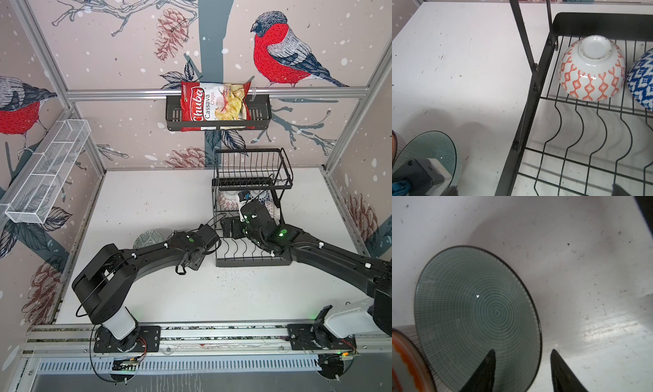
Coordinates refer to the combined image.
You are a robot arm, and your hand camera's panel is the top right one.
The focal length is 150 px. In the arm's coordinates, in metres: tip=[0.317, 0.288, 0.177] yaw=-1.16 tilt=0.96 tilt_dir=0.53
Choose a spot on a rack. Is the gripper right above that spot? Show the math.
Rack: pixel (521, 134)
Spot straight below the gripper: (553, 193)
Gap right in the image ≈ -0.037 m
Gap up in the image ≈ 0.068 m
Image right, in the arm's axes = (cos(yaw), sin(yaw)) = (cos(-1.16), sin(-1.16)) = (0.399, -0.917)
Image up, in the arm's axes = (-sin(yaw), cos(yaw)) = (0.917, 0.399)
Move = gap right · image right + gap up · image up = -0.037 · (0.399, -0.917) + 0.068 · (0.917, 0.399) = (0.048, 0.061) m
Target = tip + move = (0.317, 0.288) + (0.048, 0.061) = (0.365, 0.349) m
Distance to move = √(0.048² + 0.061²) = 0.078 m
Lined up (within 0.02 m)? 0.078 ≥ 0.02, so no
